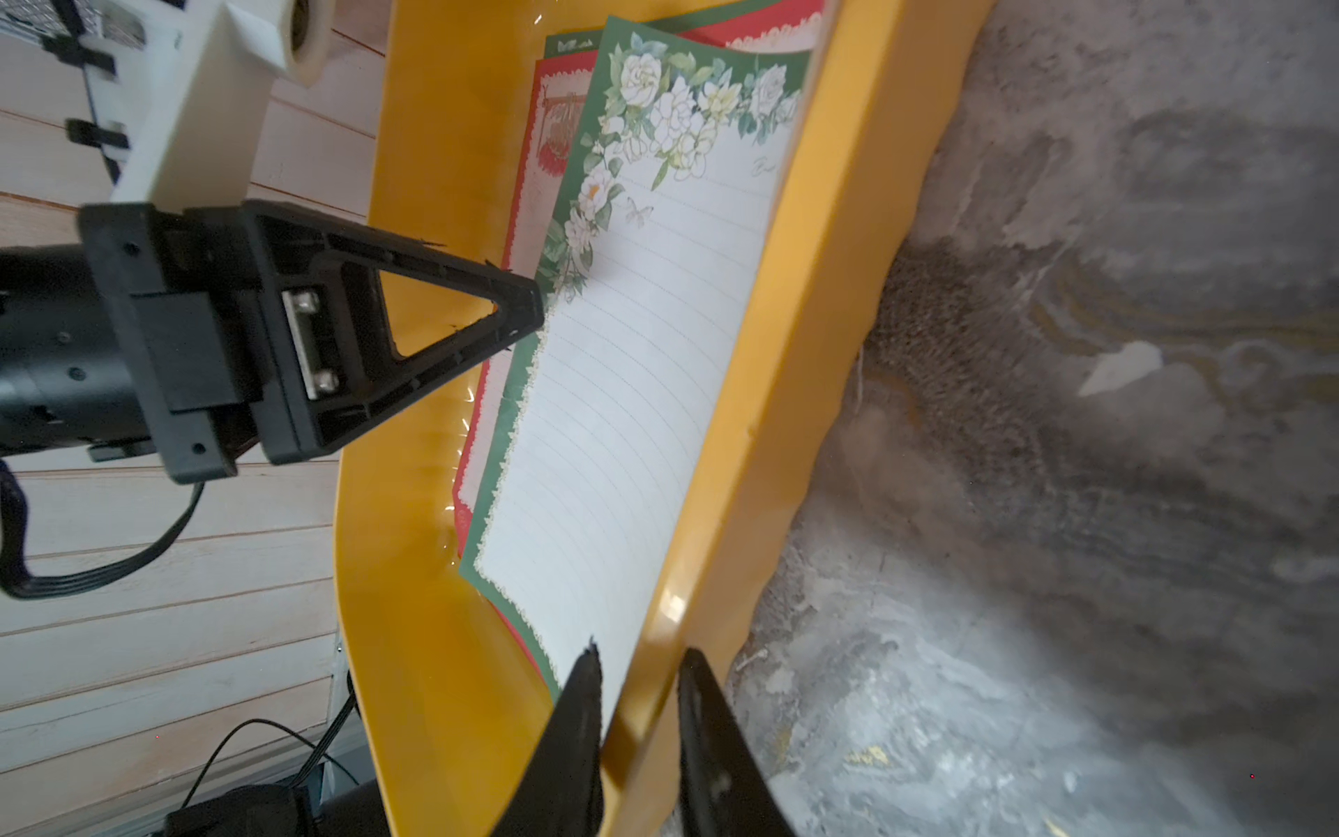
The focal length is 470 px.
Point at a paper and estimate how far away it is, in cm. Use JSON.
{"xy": [657, 228], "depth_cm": 16.7}
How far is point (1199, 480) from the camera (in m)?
0.083
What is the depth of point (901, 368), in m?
0.119
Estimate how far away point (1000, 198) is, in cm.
10.4
